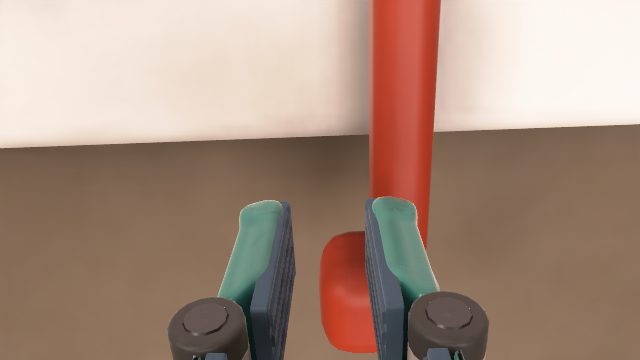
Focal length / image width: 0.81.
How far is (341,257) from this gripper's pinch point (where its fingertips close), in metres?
0.06

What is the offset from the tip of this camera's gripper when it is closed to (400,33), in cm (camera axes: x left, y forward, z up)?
(-2.1, 1.4, 6.4)

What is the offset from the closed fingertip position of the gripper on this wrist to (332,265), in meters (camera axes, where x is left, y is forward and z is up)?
(-0.002, 0.055, -0.008)

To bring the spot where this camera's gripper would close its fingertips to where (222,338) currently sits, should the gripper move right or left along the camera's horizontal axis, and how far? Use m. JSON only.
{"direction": "left", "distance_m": 0.020}

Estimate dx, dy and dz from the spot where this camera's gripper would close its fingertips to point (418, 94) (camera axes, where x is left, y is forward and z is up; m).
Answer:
(-0.027, 0.022, 0.048)

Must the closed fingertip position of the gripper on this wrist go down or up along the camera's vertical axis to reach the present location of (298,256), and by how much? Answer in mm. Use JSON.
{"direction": "down", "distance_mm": 21}

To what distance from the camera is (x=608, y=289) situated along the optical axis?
0.31 m

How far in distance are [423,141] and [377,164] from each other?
0.02 m

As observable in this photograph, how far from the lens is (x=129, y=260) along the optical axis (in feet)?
0.99

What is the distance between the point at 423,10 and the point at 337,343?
11.9cm

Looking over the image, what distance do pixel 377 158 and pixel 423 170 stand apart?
0.050 feet

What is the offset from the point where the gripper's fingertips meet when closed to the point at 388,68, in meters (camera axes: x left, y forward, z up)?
(-0.018, 0.019, 0.056)

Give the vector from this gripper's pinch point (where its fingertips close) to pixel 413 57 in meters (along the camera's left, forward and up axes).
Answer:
(-0.025, 0.017, 0.058)

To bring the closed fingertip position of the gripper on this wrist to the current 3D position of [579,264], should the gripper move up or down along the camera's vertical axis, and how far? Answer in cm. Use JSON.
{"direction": "down", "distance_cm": 2.6}

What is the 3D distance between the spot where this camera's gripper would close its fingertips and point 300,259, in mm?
169

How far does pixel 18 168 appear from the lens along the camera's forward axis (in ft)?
0.91

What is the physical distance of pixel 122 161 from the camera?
10.78 inches

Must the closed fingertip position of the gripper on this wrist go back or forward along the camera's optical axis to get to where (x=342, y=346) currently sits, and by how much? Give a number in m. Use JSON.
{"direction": "forward", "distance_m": 0.058}

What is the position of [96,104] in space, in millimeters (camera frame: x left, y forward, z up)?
(84, 196, 28)

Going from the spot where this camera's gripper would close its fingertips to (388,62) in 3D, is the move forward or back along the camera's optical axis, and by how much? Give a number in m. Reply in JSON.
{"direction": "forward", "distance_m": 0.019}
